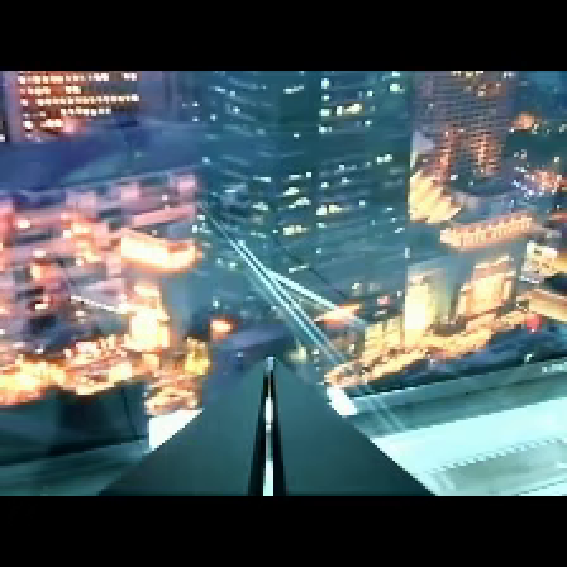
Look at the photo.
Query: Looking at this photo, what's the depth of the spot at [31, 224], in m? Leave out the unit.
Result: 0.293
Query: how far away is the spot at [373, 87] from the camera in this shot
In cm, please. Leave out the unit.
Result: 32.3
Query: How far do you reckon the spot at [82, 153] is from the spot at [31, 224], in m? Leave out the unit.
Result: 0.042
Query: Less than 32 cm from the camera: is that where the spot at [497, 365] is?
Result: No.
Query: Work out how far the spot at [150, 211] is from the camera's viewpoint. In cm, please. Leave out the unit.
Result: 31.1
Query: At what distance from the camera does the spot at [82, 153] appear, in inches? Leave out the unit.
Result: 11.3
